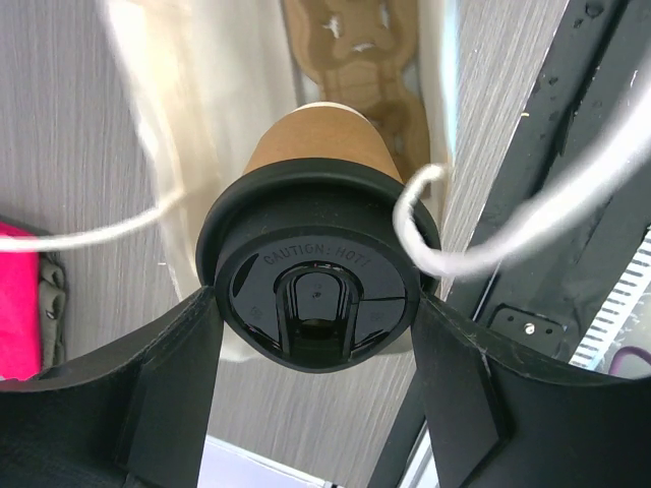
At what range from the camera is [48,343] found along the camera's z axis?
1.749ft

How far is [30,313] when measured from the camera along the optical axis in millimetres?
497

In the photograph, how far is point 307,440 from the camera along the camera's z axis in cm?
53.5

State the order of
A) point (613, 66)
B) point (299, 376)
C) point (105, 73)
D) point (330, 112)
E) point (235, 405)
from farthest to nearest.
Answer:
point (235, 405)
point (299, 376)
point (105, 73)
point (613, 66)
point (330, 112)

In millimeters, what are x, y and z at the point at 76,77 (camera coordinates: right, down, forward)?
(-279, -188, 441)

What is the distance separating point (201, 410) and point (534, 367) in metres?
0.087

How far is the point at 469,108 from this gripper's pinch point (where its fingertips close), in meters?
0.294

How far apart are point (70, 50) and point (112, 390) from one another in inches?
19.79

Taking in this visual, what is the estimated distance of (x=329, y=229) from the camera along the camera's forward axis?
116 millimetres

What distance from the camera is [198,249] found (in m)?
0.139

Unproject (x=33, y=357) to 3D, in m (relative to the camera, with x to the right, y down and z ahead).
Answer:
(-0.388, 0.147, 0.521)

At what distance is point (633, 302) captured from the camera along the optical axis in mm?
386

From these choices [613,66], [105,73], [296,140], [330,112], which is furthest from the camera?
[105,73]

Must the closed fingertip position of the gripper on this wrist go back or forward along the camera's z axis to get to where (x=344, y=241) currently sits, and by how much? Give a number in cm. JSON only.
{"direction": "back", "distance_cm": 3.0}

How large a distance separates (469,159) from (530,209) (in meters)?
0.078

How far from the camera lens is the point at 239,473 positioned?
1.904ft

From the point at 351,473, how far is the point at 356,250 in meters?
0.517

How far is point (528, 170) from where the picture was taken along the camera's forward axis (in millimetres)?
375

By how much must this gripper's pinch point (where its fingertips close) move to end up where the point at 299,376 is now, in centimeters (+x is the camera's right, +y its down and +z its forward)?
(-3.1, 14.6, 35.4)

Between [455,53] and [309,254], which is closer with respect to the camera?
[309,254]

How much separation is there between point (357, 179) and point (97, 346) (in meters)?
0.578

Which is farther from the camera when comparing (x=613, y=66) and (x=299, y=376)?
(x=299, y=376)

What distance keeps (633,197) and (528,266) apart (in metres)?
0.107

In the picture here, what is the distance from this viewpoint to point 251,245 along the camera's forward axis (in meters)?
0.120

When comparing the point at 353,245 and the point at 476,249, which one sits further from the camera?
the point at 476,249

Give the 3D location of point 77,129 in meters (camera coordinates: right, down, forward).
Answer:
(-0.290, -0.136, 0.461)

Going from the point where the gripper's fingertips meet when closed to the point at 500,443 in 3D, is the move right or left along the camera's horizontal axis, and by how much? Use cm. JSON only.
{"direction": "right", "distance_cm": 3.4}
